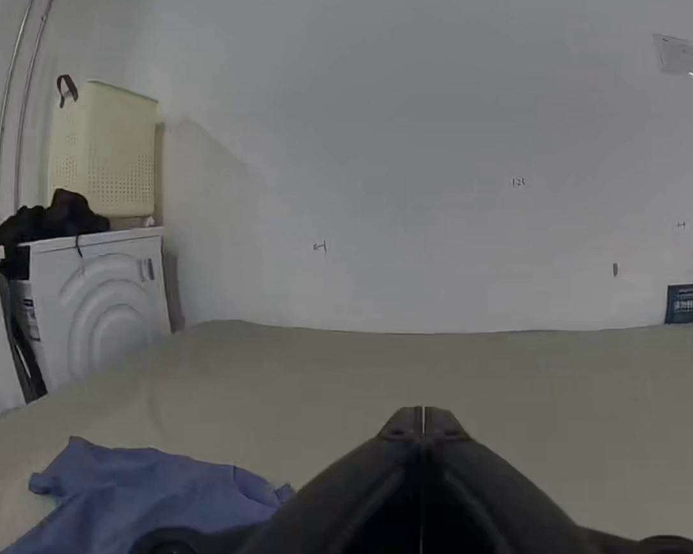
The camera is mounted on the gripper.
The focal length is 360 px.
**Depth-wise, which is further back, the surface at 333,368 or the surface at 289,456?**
surface at 333,368

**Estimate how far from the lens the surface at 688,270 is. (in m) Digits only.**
0.860

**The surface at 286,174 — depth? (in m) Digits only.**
1.216

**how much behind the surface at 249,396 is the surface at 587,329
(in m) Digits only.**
0.292

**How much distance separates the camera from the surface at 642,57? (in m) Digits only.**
0.789

